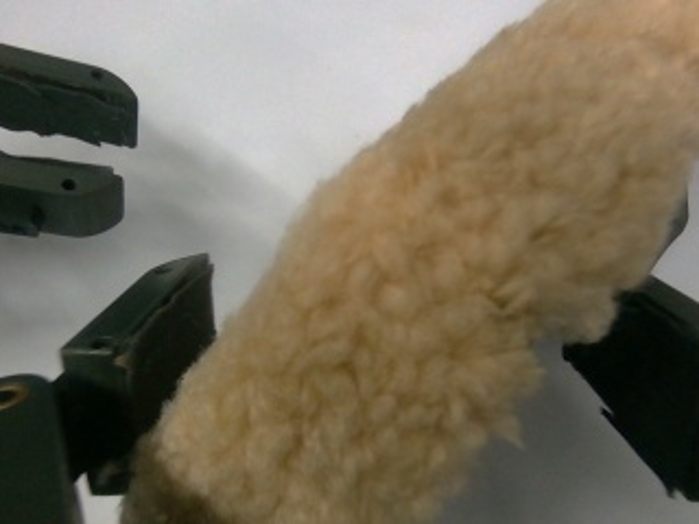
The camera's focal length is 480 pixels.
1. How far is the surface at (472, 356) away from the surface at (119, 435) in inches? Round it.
2 in
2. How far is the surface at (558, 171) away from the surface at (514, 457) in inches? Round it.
5 in
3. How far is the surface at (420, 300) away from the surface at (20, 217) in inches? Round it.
4 in
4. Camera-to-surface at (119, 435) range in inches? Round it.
3 in
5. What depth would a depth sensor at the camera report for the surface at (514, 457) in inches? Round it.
6 in
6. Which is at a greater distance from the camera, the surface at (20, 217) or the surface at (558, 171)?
the surface at (20, 217)
